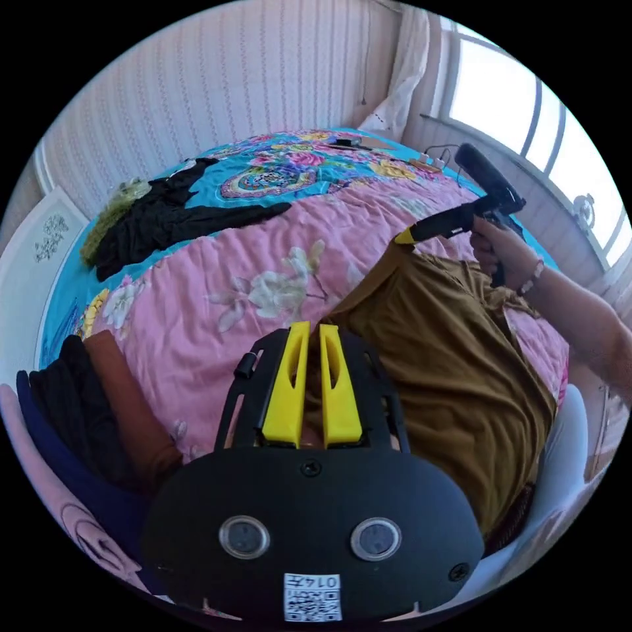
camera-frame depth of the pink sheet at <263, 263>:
304 mm.
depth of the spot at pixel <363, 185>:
476 mm.
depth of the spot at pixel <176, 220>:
376 mm.
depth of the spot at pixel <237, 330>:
246 mm.
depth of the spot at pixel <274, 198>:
415 mm.
